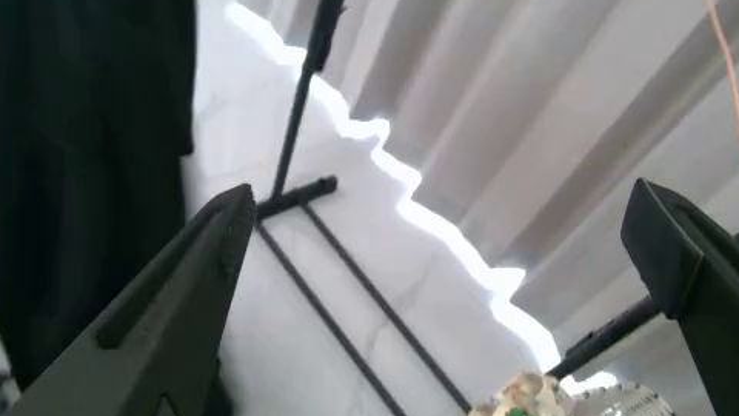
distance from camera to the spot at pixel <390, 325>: 1.2 m
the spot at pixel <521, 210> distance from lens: 1.2 m
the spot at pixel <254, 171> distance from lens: 1.4 m
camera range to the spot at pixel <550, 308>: 1.2 m
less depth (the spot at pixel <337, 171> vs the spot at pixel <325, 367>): The spot at pixel <325, 367>
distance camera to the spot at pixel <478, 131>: 1.2 m
